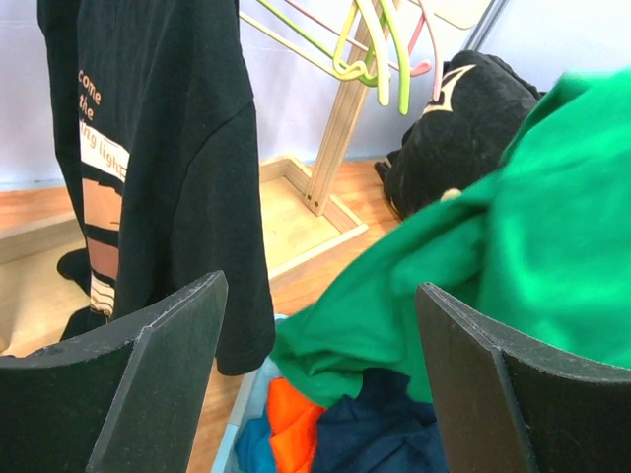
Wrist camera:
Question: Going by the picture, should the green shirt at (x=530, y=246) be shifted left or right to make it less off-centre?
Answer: left

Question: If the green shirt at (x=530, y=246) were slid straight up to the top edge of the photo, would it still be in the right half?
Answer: yes

